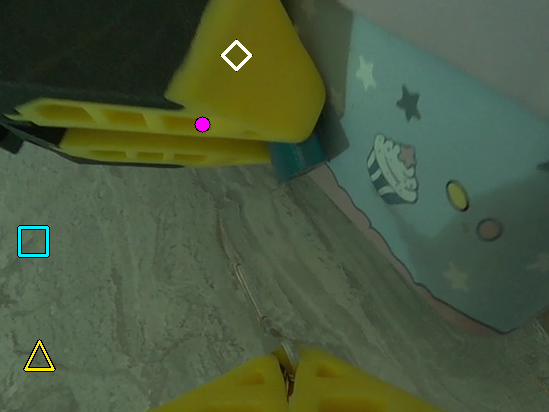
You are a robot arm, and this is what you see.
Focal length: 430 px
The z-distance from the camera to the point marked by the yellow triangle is 201mm.
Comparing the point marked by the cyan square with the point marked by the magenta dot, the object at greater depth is the point marked by the cyan square.
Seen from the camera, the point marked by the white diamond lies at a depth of 85mm.
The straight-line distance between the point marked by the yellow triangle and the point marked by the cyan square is 72mm.
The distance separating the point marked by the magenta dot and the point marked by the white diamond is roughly 19mm.
